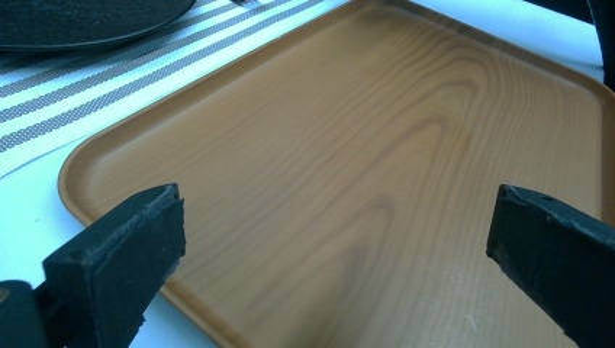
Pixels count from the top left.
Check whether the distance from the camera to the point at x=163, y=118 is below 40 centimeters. Yes
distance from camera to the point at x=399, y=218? 17.7 centimeters
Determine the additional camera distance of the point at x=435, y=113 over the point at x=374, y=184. 5.5 centimeters
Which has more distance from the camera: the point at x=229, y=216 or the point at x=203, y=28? The point at x=203, y=28
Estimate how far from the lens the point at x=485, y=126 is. 24.4 centimeters
